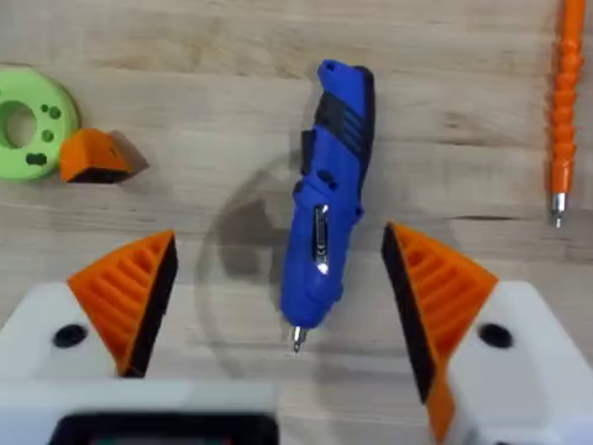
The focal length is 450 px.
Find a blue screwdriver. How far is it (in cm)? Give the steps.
Pixel: (340, 137)
Edges: (309, 329), (348, 65)
Apparent size = sqrt((348 - 309)**2 + (329 - 65)**2) = 267 px
True size ~ 20.3 cm
Depth = focal length * true size / apparent size = 450 * 20.3 / 267 = 34.2 cm
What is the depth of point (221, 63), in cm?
37.4
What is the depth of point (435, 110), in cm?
37.5
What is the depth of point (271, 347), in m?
0.387
